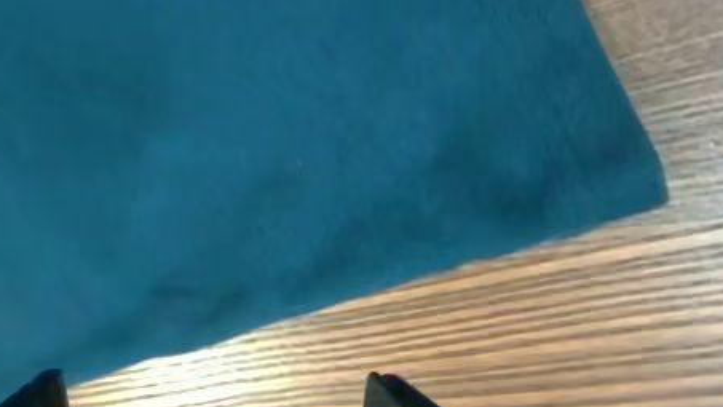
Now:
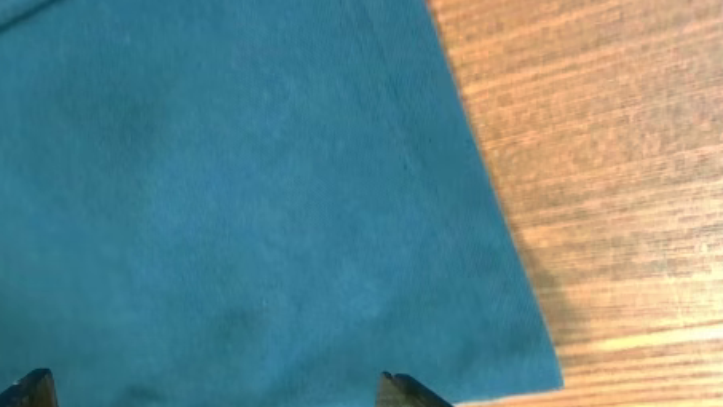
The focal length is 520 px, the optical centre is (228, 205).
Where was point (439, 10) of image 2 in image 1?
out of view
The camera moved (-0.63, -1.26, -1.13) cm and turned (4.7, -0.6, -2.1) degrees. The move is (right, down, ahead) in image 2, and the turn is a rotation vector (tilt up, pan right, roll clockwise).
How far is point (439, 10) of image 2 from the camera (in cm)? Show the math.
Match in image 1: out of view, so can't triangulate
Estimated depth ≈ 15.4 cm
